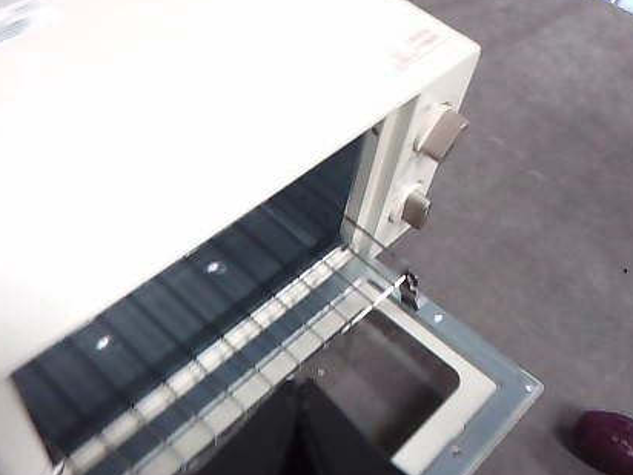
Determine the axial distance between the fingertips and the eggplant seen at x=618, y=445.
Around 11.6 inches.
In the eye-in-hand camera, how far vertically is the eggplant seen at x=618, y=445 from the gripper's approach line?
8.3 inches down.
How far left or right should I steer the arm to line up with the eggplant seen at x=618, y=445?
8.5 inches right.
